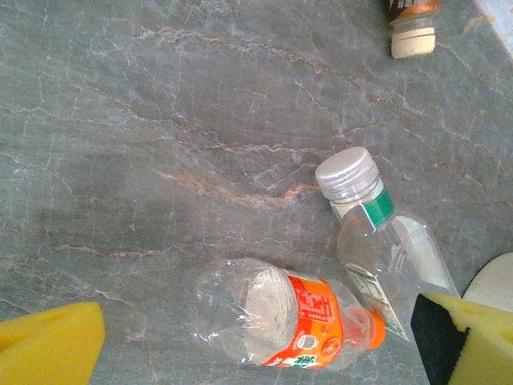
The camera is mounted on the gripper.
Which direction, left or right as seen by the camera, moves the orange-label bottle at [316, 345] horizontally farther from the brown-and-orange bottle at [412, 16]? -> left
Turning the image 90 degrees clockwise, in which half would the brown-and-orange bottle at [412, 16] land, top or bottom? -> bottom
